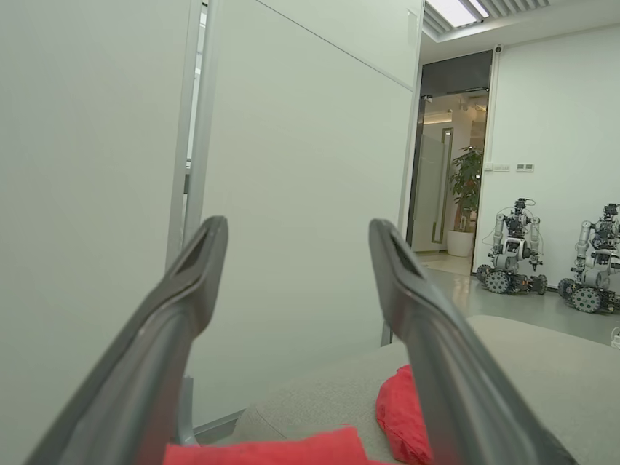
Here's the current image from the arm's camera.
| real distance the seat @ column 548, row 366 to point column 536, row 70 (metres) | 4.00 |
| depth of the seat @ column 548, row 366 (metres) | 0.89 |
| point column 467, row 279 camera distance (metres) | 4.07 |
| farthest of point column 619, row 179 and point column 492, row 112 | point column 492, row 112 |
| point column 246, row 35 observed depth (metres) | 0.90 |
